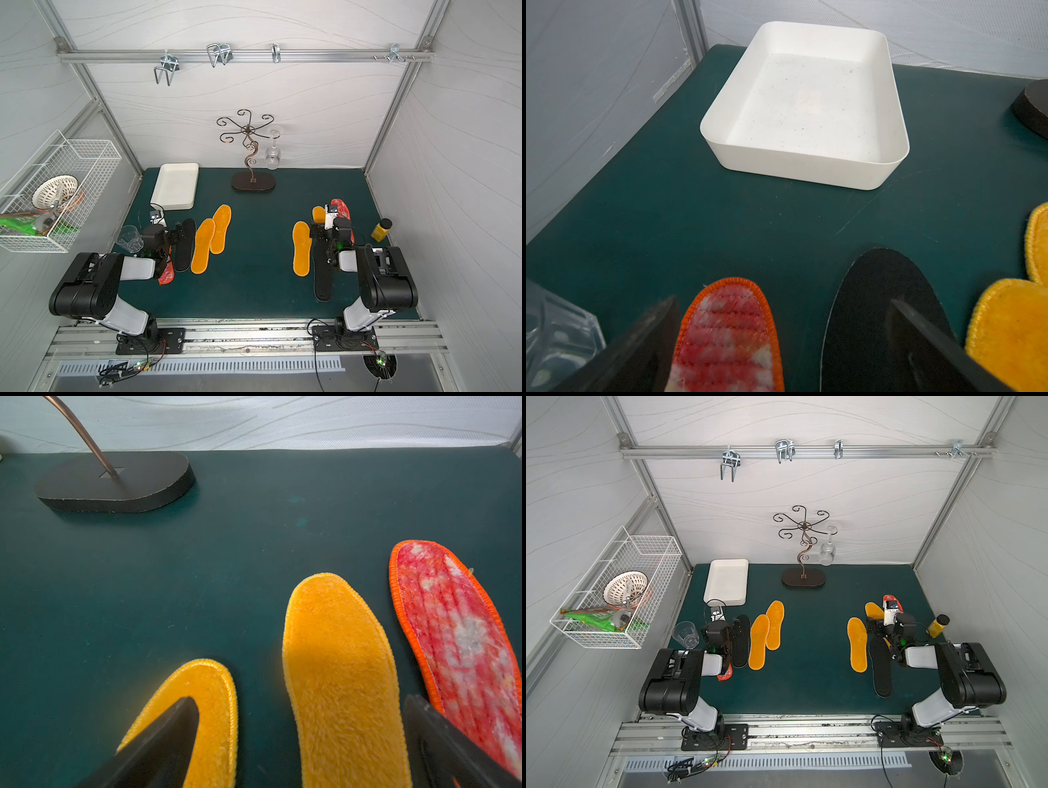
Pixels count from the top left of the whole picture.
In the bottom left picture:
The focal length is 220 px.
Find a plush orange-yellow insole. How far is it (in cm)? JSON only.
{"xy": [337, 668], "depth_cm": 16.1}
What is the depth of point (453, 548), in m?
0.235
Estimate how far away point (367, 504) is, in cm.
28.7
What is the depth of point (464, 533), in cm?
24.8
